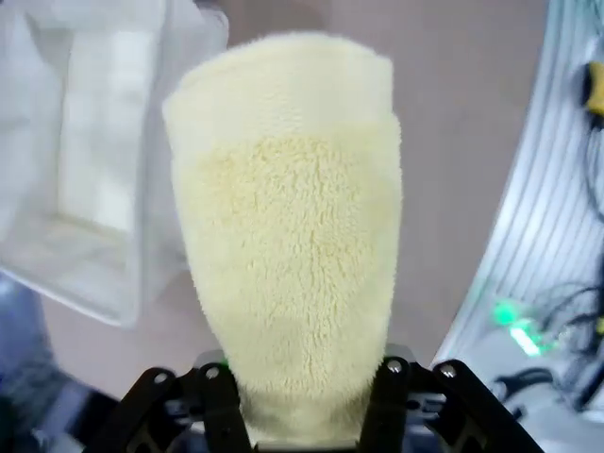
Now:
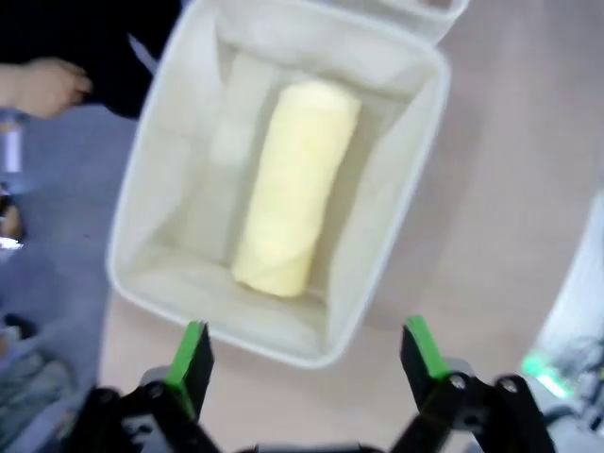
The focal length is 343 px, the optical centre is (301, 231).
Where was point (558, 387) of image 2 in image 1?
[532, 343]
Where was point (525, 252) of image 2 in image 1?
[426, 180]
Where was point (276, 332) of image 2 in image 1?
[93, 291]
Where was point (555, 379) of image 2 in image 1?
[529, 334]
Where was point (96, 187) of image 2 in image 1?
hidden
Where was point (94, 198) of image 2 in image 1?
hidden
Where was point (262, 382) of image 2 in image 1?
[158, 339]
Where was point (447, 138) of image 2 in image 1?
hidden
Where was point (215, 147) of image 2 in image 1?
[70, 121]
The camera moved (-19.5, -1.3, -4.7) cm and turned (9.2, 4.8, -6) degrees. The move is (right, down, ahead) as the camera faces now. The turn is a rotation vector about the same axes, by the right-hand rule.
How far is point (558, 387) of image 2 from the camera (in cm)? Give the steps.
Match in image 1: (532, 343)
Lens distortion: too large to triangulate
Estimated depth ≈ 51.2 cm
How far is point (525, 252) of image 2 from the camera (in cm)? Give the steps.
Match in image 1: (426, 180)
Lens distortion: too large to triangulate
Estimated depth ≈ 38.2 cm
